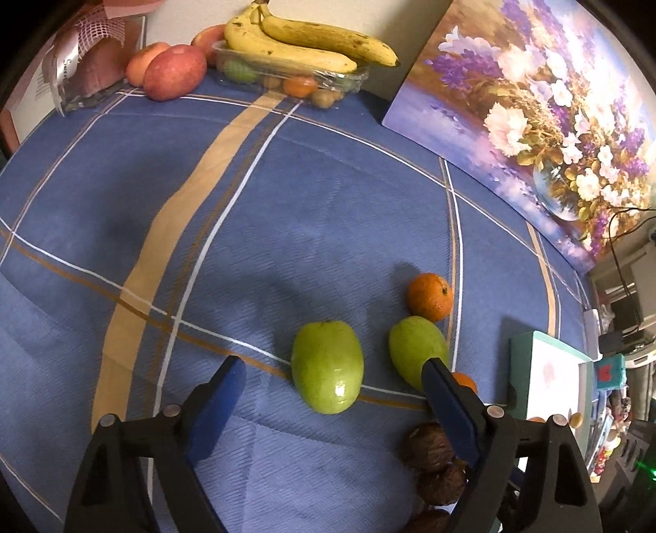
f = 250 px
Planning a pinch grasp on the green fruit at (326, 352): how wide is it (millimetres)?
36
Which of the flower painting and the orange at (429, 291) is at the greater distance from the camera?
flower painting
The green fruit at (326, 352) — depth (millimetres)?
118
